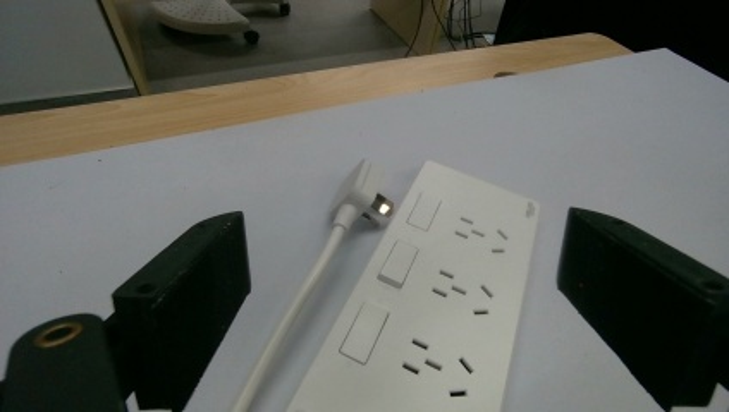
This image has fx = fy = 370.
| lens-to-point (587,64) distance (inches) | 17.9 |
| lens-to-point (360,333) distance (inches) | 7.1 |
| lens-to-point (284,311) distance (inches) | 8.3 |
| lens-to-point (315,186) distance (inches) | 10.8 |
